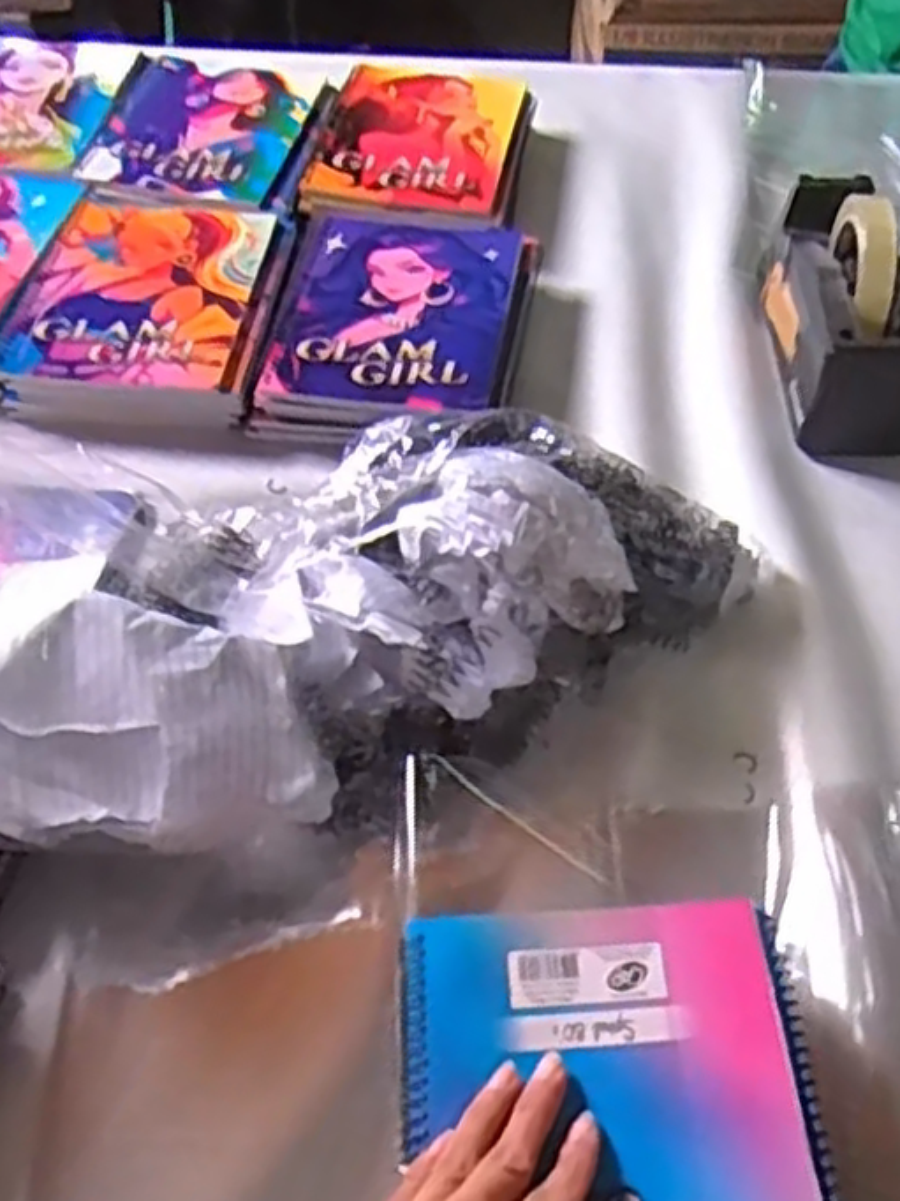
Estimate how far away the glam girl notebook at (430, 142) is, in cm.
93.5
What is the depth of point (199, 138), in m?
0.922
